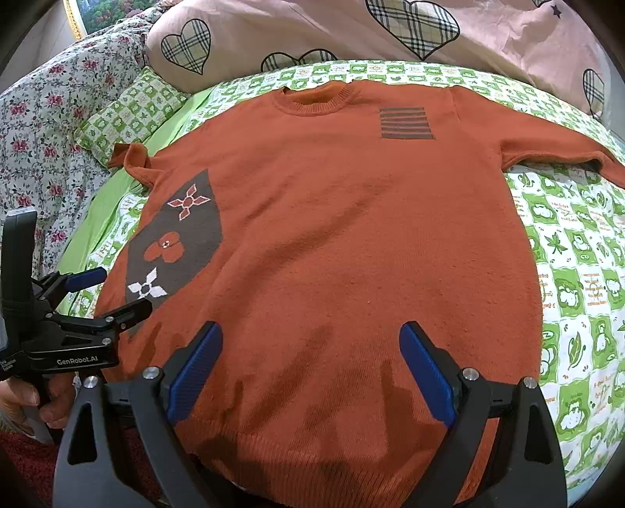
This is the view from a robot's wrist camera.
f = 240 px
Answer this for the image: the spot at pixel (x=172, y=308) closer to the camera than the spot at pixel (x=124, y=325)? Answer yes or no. No.
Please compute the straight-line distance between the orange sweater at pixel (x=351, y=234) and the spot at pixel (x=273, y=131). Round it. Close to 22 centimeters.
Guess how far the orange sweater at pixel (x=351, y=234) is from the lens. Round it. It's roughly 20 centimeters from the lens.
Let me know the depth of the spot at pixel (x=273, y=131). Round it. Its depth is about 32 centimeters.
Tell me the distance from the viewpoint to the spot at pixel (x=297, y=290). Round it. About 19 centimeters.
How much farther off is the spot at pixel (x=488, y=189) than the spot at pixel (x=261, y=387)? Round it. Looks like 3 centimeters.
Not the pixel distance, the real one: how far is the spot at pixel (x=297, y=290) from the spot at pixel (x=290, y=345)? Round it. The distance is about 4 centimeters.
